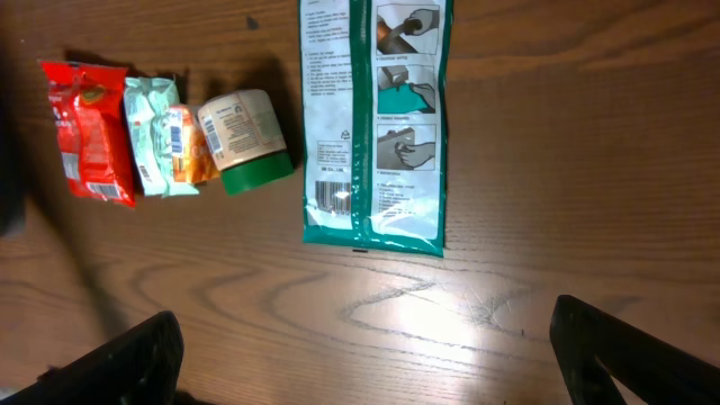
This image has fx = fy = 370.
[request] My camera shows the pale green packet located at (151, 93); should I move up or down in this frame to point straight at it? Format: JSON
[reply] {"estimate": "up"}
[request] What's the sideways correction so the jaws line up with the pale green packet located at (151, 93), in meters? A rough figure will do. Format: JSON Count left as positive.
[reply] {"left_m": 0.22}
[request] If the end effector travels 0.5 metres straight along where it's pointed, does it stop short of the pale green packet located at (151, 93)? Format: JSON
[reply] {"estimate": false}
